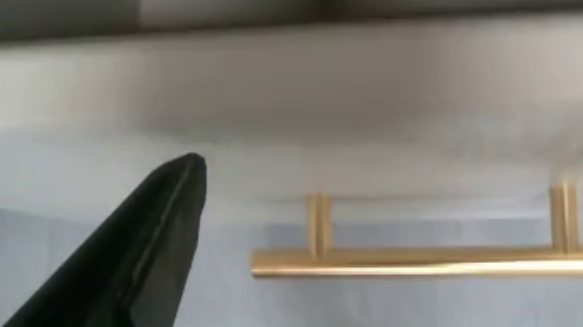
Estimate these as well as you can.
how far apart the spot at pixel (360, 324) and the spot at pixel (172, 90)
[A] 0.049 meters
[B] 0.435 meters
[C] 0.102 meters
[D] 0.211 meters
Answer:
D
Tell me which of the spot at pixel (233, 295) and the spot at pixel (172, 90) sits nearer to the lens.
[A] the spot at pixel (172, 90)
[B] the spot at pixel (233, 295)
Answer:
A
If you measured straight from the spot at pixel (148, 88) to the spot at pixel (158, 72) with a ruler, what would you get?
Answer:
0.004 meters.
